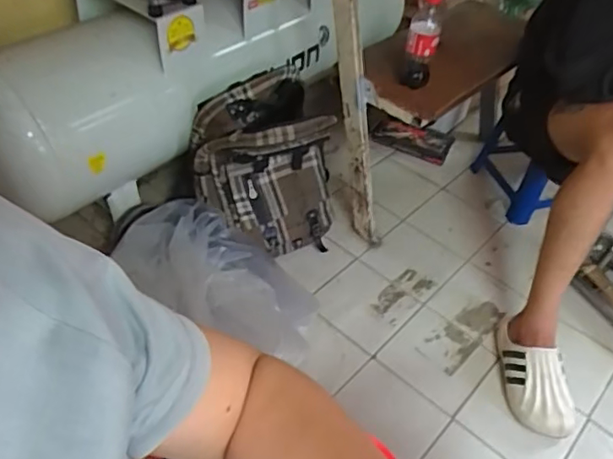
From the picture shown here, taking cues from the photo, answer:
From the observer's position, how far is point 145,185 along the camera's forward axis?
138.2 cm

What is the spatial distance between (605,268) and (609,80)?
0.548 metres

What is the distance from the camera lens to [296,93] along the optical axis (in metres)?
1.145

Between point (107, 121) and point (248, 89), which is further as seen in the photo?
point (248, 89)

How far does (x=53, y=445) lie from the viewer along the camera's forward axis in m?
0.220

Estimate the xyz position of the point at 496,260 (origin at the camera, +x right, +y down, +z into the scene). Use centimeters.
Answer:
(46.0, 7.5, 137.6)

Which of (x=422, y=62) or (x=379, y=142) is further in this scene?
(x=379, y=142)

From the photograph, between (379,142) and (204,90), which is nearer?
(204,90)

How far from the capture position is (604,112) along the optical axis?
96.7 cm

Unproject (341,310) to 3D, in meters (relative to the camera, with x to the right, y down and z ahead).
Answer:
(0.075, 0.174, 1.214)

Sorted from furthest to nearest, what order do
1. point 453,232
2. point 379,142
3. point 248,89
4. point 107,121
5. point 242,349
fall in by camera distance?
point 379,142 > point 453,232 > point 248,89 > point 107,121 > point 242,349

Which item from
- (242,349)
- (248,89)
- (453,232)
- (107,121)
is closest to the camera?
(242,349)

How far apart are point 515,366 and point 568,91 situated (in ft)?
1.777

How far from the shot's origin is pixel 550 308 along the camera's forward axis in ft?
3.592

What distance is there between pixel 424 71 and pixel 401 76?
0.169 ft

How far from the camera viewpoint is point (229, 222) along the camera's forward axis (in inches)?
47.32

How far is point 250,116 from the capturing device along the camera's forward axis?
3.642ft

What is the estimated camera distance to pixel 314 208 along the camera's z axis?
1.288m

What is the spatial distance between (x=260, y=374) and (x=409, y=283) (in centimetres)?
95.5

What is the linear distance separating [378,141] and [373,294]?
0.529 meters

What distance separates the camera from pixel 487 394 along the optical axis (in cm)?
112.8

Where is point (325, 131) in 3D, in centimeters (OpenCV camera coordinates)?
(3.8, -19.6, 113.1)

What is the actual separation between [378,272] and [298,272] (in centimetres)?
19.8
